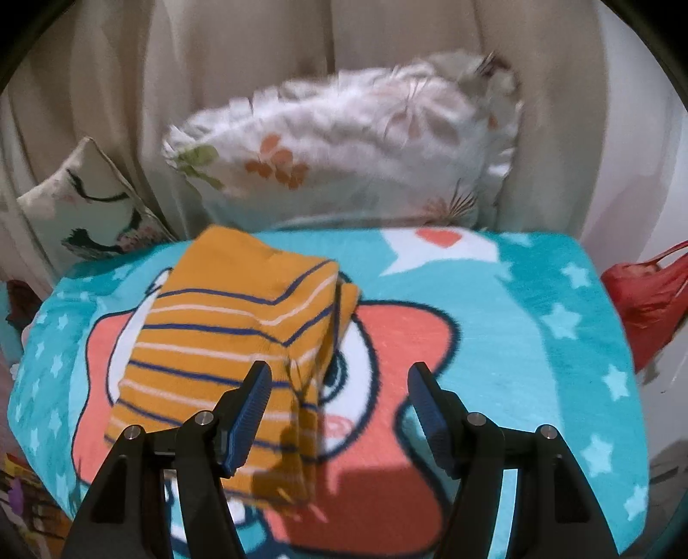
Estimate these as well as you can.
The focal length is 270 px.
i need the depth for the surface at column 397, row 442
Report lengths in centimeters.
roughly 18.4 centimeters
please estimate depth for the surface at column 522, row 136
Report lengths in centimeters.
roughly 22.6 centimeters
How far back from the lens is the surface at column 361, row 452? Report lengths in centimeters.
roughly 18.3 centimeters
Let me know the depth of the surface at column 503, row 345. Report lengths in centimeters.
roughly 22.2 centimeters
